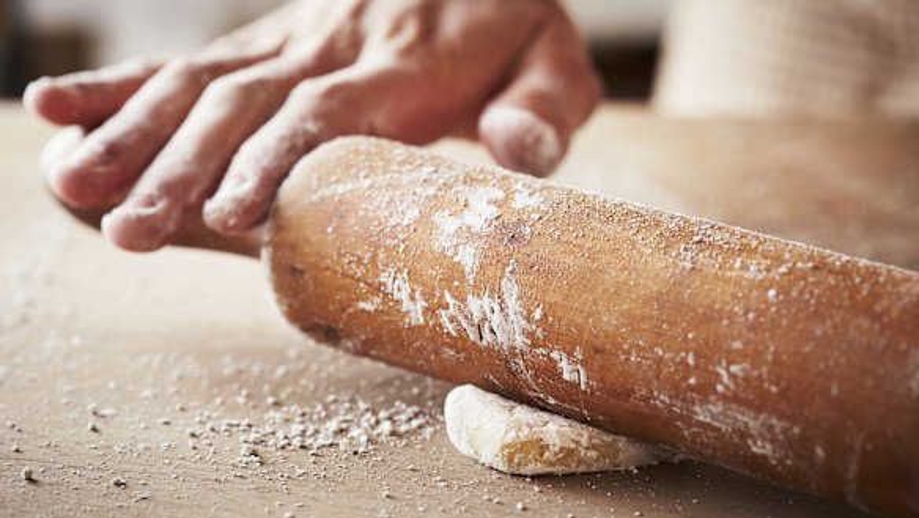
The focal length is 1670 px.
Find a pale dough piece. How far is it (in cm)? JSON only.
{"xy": [535, 438], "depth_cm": 39.4}
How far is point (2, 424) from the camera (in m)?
0.413
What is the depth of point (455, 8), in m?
0.543
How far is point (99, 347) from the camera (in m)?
0.465
